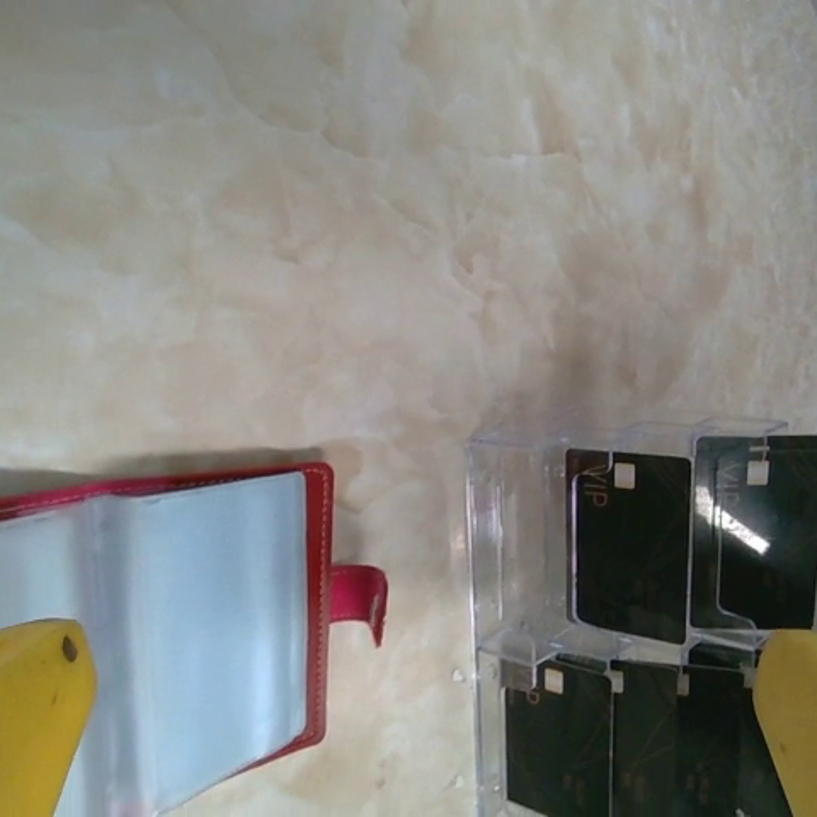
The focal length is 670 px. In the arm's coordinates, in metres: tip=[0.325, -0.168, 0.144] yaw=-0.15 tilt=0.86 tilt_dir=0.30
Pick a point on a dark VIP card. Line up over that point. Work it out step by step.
Dark VIP card: pixel (632, 501)
Where the gripper would land: (92, 505)
Offset right in the picture ≈ 0.204 m
Offset up in the picture ≈ -0.027 m
Picture right, in the arm's axes = (cos(yaw), sin(yaw)) = (cos(-0.15), sin(-0.15)) = (0.989, -0.149)
Picture up, in the arm's axes = (-sin(yaw), cos(yaw)) = (0.149, 0.989)
Move = offset right × picture right + offset up × picture up = 0.204 × (0.989, -0.149) + (-0.027) × (0.149, 0.989) = (0.198, -0.057) m
New position = tip + move = (0.325, -0.168) + (0.198, -0.057) = (0.523, -0.225) m
Length of the move = √(0.198² + (-0.057)²) = 0.206 m
Lined up before moving (within 0.02 m)? 0.206 ≥ 0.02, so no
